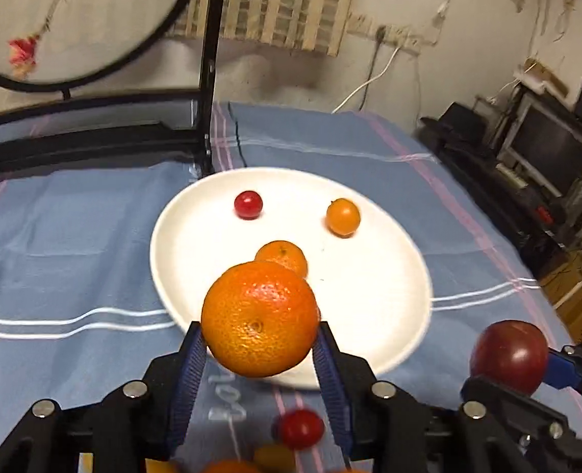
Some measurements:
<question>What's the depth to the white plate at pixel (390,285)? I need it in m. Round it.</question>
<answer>That's 0.30 m.</answer>
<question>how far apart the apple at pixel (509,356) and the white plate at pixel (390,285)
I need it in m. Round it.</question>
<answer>0.20 m or so.</answer>
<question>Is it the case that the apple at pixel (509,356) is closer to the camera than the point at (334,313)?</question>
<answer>Yes.</answer>
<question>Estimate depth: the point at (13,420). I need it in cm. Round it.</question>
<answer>It's 12 cm away.</answer>
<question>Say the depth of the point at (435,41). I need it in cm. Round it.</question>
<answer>About 102 cm from the camera.</answer>
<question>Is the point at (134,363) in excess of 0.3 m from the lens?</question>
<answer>No.</answer>
